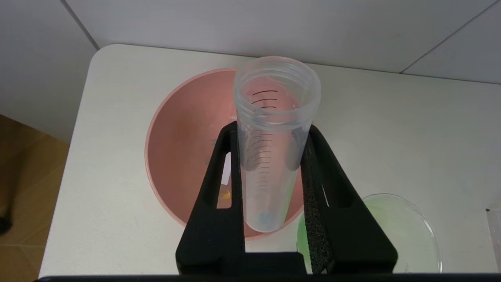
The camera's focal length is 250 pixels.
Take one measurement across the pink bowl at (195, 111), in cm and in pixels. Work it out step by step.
Physical size ≈ 12.1 cm
Opposite edges: (157, 197), (217, 69)
Size in the image = √((217 - 157)² + (197 - 69)²) = 141 px
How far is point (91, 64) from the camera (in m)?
0.298
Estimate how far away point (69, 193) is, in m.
0.262
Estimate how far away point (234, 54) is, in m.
0.322
